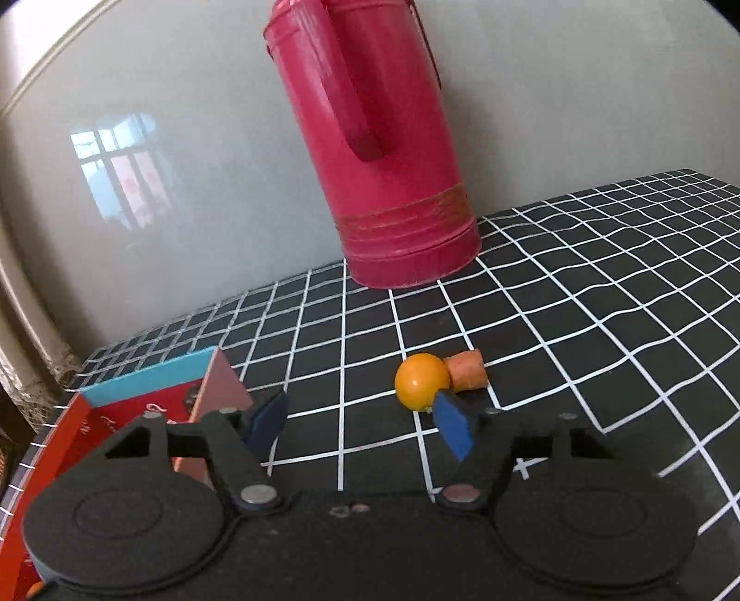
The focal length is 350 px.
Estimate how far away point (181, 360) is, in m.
0.22
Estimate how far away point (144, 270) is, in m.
0.46
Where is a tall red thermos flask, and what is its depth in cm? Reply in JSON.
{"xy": [384, 153], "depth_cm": 26.5}
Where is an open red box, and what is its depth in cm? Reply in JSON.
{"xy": [153, 398], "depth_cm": 23.4}
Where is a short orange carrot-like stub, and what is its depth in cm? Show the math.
Position in the image: (467, 371)
Endpoints: (450, 377), (485, 366)
Span in pixels = sqrt((485 - 450)^2 + (377 - 366)^2) = 37 px
Physical span ≈ 2.1 cm
Distance = focal length * physical span / span in pixels = 350 * 2.1 / 37 = 19.9 cm
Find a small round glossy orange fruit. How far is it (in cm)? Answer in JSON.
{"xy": [422, 380], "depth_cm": 18.3}
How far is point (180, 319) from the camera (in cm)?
46.4
